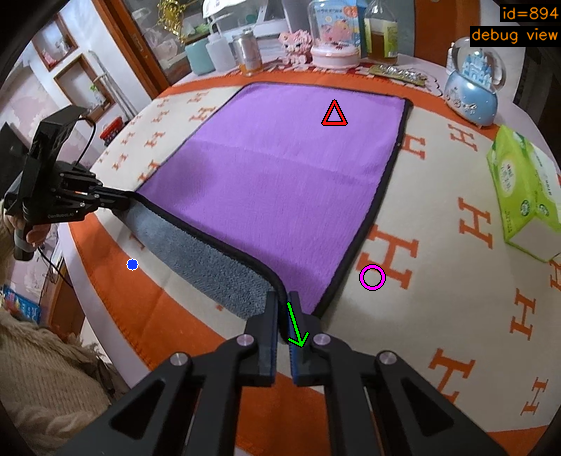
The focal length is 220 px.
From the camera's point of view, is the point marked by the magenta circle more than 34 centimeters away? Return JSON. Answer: {"estimate": false}
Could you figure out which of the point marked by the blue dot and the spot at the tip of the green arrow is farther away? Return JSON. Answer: {"estimate": "point marked by the blue dot"}
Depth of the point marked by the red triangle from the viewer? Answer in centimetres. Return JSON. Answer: {"estimate_cm": 24.3}
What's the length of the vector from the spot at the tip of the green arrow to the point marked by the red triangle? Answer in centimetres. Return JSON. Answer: {"estimate_cm": 27.7}
